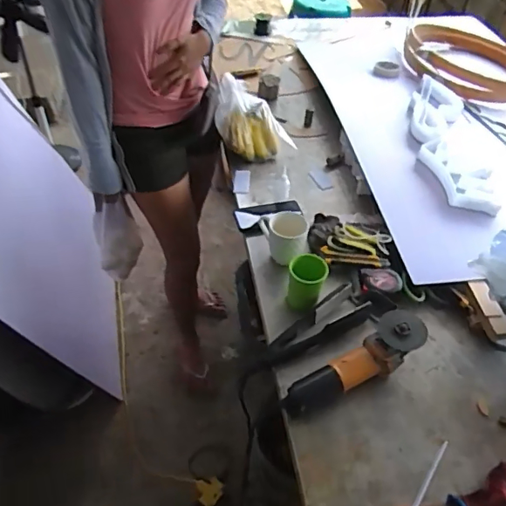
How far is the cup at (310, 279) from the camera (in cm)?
100.3
